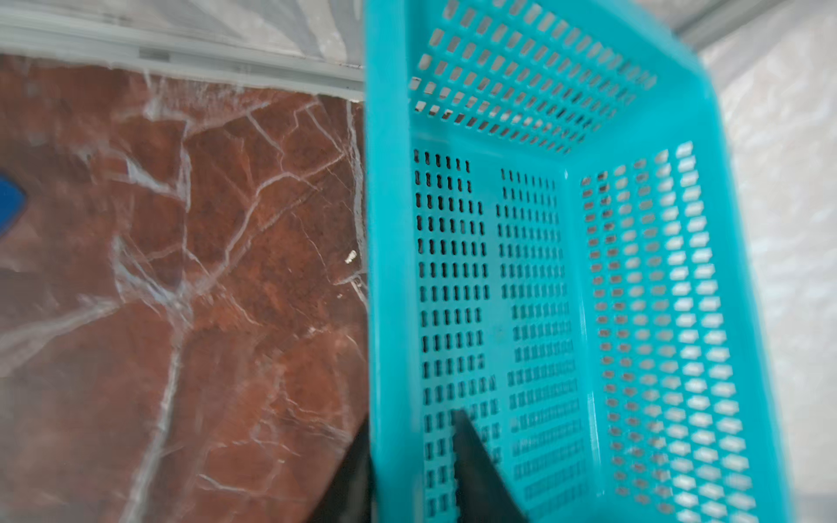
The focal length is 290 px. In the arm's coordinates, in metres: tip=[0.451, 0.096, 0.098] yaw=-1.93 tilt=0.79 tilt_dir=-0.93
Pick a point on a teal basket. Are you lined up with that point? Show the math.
Teal basket: at (562, 307)
Going straight down, the gripper lands at: (341, 379)
Gap right in the picture ≈ 0.190 m
Gap up in the picture ≈ 0.039 m
Picture right, in the arm's axes = (cos(yaw), sin(yaw)) = (cos(-1.93), sin(-1.93)) = (-0.352, -0.936)
Picture up, in the arm's axes = (-sin(yaw), cos(yaw)) = (0.936, -0.352)
Move = gap right * picture right + gap up * picture up = 0.190 * (-0.352, -0.936) + 0.039 * (0.936, -0.352) = (-0.030, -0.192) m
New position = tip + move = (0.451, 0.096) + (-0.030, -0.192) = (0.421, -0.096) m
Distance to move = sqrt((-0.030)^2 + (-0.192)^2) = 0.194 m
Lined up (within 0.02 m)? 0.194 >= 0.02, so no
